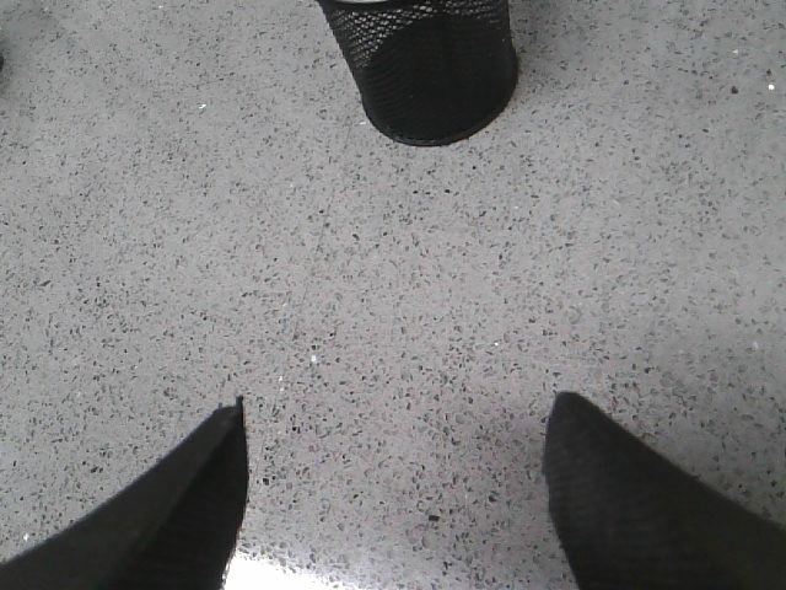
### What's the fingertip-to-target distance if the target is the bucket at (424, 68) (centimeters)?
18.9 centimeters.

